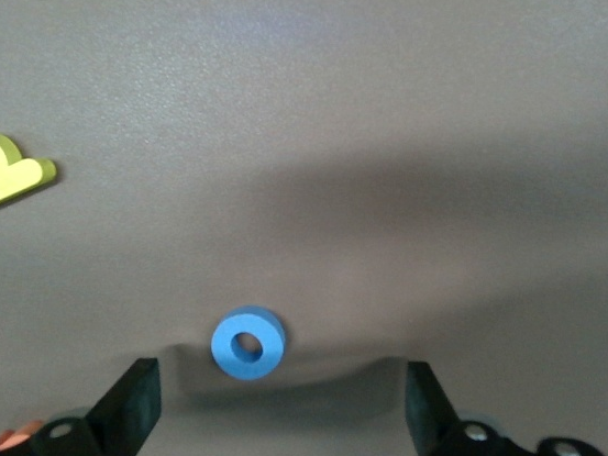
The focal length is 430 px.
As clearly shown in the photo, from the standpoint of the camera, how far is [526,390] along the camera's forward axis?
150 mm

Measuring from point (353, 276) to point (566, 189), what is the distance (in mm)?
75

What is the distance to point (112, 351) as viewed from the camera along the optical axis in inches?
6.29

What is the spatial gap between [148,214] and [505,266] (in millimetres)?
123

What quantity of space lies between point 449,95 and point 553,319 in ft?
0.28

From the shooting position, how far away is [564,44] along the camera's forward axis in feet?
0.42

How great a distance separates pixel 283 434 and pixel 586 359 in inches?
4.41

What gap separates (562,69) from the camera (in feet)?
0.42

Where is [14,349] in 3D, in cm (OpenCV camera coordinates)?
(-10.9, 4.6, 16.3)

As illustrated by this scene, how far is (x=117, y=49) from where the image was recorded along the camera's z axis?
139 mm

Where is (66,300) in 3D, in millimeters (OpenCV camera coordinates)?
(-87, 27, 157)

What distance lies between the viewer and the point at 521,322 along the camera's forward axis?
0.14 m

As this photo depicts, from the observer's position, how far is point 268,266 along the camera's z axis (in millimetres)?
149

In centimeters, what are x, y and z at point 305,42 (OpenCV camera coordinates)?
(0.0, -5.9, 13.3)

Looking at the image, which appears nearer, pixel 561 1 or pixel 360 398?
pixel 561 1

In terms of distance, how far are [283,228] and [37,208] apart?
0.287 feet

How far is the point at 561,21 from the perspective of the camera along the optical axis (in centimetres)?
12.6

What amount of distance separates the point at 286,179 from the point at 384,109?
0.129 ft

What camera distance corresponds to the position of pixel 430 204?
0.459 feet

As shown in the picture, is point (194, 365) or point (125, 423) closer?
point (125, 423)
